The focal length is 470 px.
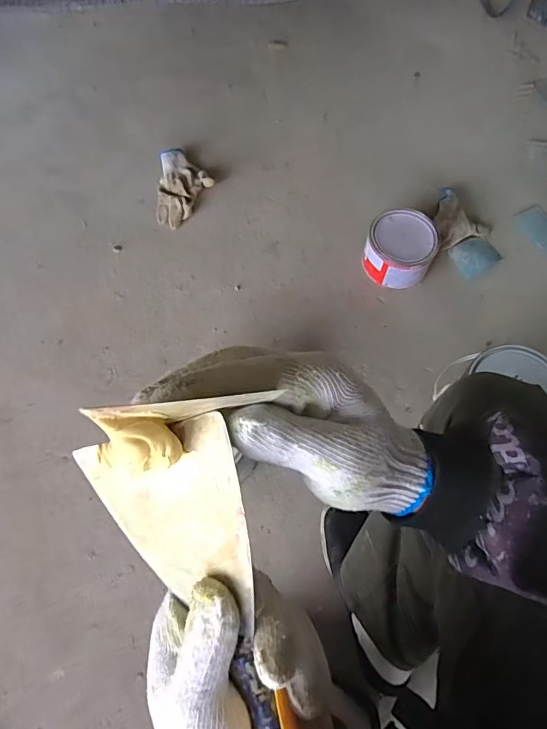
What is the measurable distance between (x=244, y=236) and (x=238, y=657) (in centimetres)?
82.9

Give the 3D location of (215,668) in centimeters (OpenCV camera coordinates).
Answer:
(-2.7, 14.7, 22.7)

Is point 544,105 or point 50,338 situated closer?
point 50,338

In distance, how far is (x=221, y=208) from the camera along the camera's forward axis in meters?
0.986

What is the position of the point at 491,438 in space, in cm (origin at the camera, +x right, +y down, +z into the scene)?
(13.7, 4.6, 28.1)

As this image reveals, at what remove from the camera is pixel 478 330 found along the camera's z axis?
87.1 cm

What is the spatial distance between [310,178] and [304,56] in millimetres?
400

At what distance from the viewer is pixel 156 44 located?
1224 mm

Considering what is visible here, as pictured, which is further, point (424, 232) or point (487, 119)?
point (487, 119)

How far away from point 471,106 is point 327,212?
20.44 inches

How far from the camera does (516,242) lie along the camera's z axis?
0.932 meters

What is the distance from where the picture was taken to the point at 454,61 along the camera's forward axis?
1207 mm

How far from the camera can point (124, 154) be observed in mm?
1036

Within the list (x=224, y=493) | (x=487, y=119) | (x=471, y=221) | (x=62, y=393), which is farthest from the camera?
(x=487, y=119)

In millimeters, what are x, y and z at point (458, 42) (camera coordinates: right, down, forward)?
(509, -881, 1238)

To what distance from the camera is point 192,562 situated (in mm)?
248

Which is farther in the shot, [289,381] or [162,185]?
[162,185]

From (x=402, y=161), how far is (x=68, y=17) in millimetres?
948

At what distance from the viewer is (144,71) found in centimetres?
118.8

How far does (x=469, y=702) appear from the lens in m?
0.373

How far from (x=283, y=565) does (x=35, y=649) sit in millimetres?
371

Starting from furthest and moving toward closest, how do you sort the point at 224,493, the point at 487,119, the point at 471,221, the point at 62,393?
the point at 487,119
the point at 471,221
the point at 62,393
the point at 224,493

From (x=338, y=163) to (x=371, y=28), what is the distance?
49.9 cm
